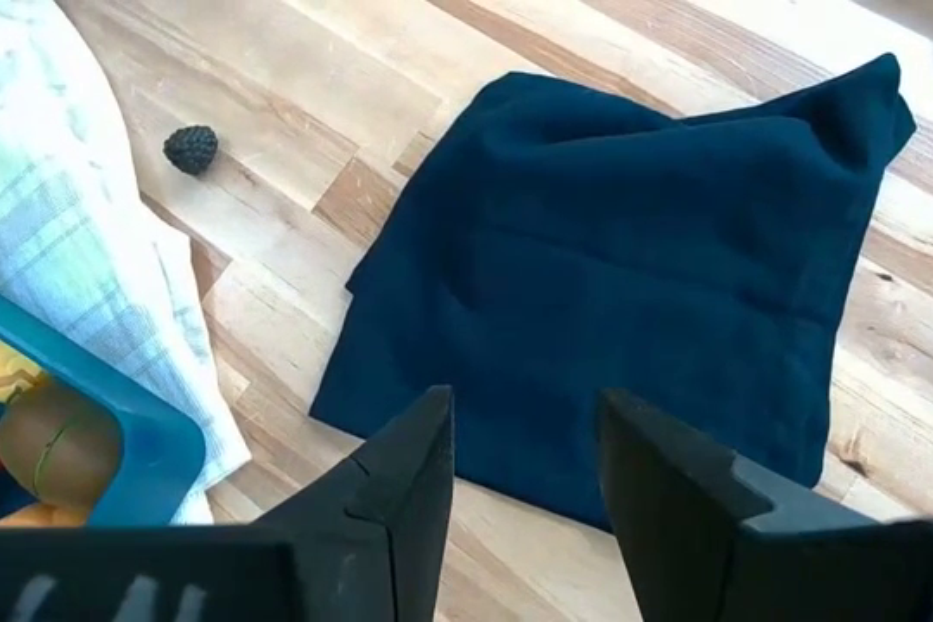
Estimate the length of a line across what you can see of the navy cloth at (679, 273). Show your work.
Physical size ≈ 21.8 cm
Edge pixels: (400, 198), (840, 317)
Size in pixels = √((840 - 400)² + (317 - 198)²) = 456 px
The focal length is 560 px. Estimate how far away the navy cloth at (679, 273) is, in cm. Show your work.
Distance = focal length · physical size / size in pixels = 560 · 21.8 / 456 = 26.8 cm
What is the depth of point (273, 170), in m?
0.304
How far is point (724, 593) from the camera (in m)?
0.061
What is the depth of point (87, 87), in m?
0.311
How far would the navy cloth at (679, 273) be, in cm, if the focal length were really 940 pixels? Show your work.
Distance = focal length · physical size / size in pixels = 940 · 21.8 / 456 = 44.9 cm
